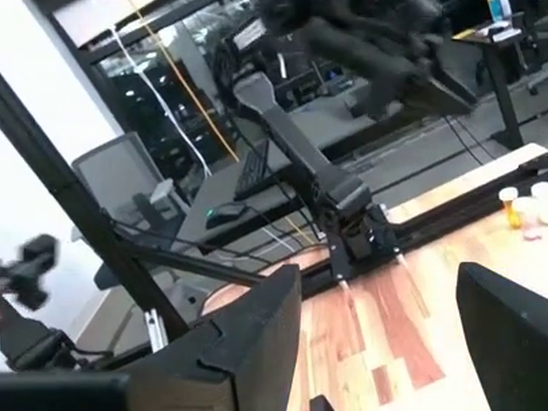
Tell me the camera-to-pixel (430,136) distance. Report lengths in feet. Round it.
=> The depth is 11 ft.
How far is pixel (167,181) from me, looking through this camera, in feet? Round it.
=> It's 9 ft away.
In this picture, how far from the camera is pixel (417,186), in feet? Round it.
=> Close to 9 ft.
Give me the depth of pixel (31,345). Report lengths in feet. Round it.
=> Roughly 3 ft.
